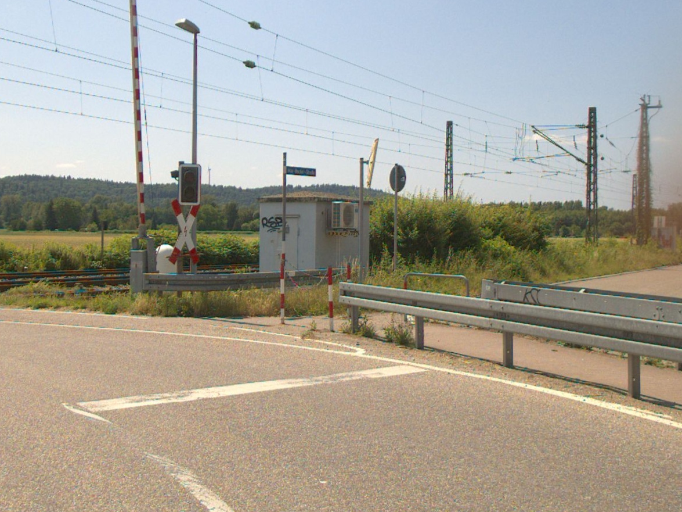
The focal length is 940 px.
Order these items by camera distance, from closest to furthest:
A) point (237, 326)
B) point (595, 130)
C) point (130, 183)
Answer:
1. point (237, 326)
2. point (130, 183)
3. point (595, 130)

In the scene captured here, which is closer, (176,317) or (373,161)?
(176,317)

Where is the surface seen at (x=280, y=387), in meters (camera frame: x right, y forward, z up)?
(-0.59, 9.11, -1.22)

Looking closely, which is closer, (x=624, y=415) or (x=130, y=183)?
(x=624, y=415)

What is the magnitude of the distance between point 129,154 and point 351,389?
37.1ft

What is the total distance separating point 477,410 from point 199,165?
11538 millimetres

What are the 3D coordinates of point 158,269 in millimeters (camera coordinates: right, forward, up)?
(-4230, 21609, -297)

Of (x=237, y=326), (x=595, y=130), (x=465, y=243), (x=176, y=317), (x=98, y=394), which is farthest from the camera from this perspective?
(x=595, y=130)

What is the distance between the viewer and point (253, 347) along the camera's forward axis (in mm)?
12413

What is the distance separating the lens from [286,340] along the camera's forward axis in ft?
43.6

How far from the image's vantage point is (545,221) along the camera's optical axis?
37.2 metres

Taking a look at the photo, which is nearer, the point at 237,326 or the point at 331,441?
the point at 331,441

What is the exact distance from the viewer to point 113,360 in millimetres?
11073

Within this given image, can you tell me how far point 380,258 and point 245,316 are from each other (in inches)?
408

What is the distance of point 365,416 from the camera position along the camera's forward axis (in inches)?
306

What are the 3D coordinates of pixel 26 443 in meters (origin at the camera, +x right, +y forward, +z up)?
(-2.23, 6.59, -1.27)

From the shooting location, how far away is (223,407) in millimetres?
8059

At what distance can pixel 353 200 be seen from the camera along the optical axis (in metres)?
24.1

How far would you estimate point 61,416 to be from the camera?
7.62 m

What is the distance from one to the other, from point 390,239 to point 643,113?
49.0 metres

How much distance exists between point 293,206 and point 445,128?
5606cm

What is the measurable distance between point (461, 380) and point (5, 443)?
15.2 feet

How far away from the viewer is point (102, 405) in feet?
26.9
